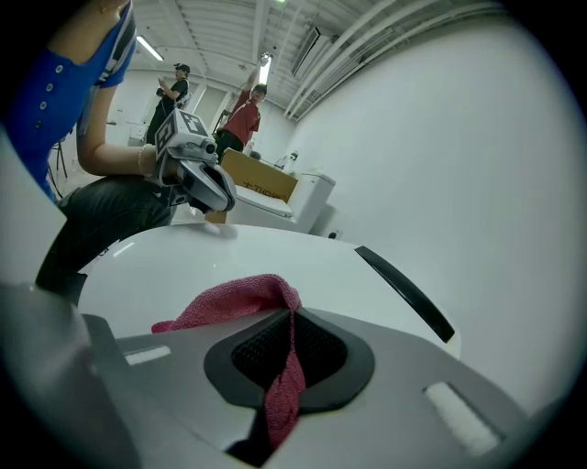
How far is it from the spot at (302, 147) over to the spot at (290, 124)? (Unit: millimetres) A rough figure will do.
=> In the real scene, the spot at (302, 147) and the spot at (290, 124) are separated by 2305 mm, point to point.
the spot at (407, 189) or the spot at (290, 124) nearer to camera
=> Of the spot at (290, 124) and the spot at (407, 189), the one nearer the lens is the spot at (407, 189).
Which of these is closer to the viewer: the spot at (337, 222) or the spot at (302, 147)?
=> Of the spot at (337, 222) and the spot at (302, 147), the camera is closer to the spot at (337, 222).
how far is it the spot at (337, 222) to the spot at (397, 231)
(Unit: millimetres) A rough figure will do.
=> A straight line from the spot at (337, 222) to the spot at (397, 231) would be 391 mm long.
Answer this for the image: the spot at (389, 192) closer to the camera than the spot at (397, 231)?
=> no
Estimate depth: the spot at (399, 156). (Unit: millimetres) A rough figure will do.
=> The distance from the camera to the spot at (399, 156) comes out to 546 mm.
